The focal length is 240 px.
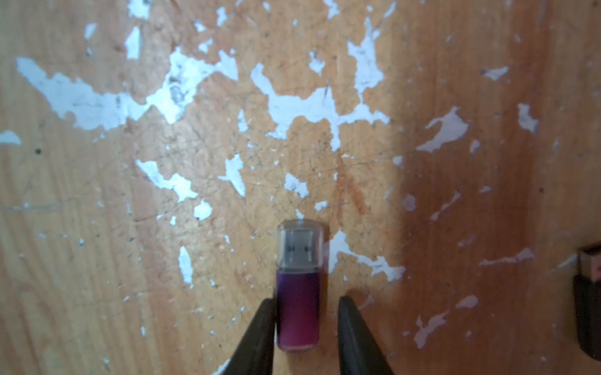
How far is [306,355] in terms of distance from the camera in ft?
0.37

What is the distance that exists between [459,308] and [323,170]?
8.3cm

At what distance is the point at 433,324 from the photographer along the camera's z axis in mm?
109

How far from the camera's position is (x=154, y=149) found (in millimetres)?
89

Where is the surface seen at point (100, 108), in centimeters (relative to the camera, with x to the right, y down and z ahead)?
(-6.9, -2.6, 8.5)

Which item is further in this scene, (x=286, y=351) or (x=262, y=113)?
(x=286, y=351)

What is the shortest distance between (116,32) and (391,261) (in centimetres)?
12.5

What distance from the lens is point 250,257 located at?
10.0 centimetres

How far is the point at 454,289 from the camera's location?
10.4 cm

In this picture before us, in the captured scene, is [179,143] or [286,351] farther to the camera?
[286,351]

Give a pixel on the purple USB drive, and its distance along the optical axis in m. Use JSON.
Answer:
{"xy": [298, 311], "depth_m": 0.097}

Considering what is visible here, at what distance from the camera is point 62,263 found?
101 millimetres

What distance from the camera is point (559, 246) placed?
3.90 inches

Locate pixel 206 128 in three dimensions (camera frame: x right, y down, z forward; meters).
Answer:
(-0.033, -0.020, 0.087)

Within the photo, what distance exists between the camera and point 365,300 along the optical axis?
10.5cm

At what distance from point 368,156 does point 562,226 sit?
86mm
